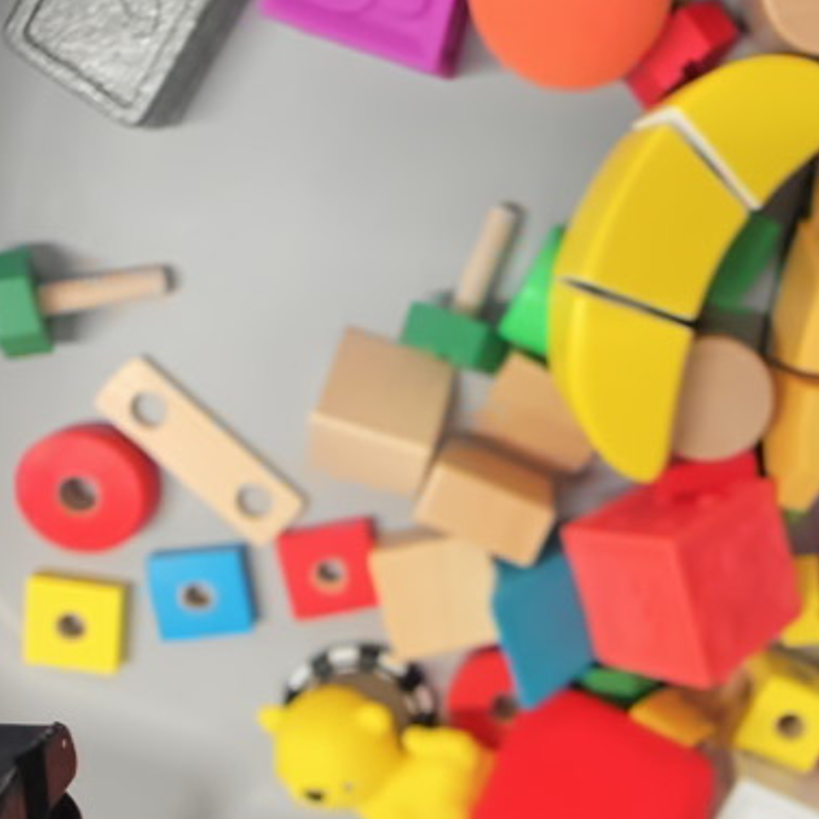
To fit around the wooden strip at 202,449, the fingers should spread 27 millimetres.
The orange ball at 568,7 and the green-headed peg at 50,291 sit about 202 millimetres from each other.
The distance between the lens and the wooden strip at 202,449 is 413 millimetres.
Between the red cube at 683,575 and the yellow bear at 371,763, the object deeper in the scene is the yellow bear.
